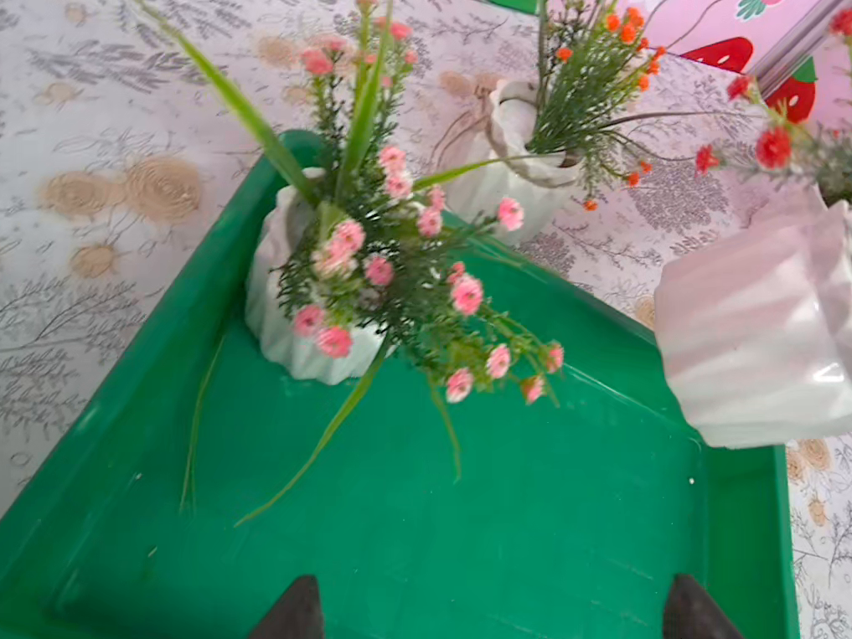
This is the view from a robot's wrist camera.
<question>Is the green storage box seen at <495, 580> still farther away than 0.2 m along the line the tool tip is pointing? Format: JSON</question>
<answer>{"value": false}</answer>
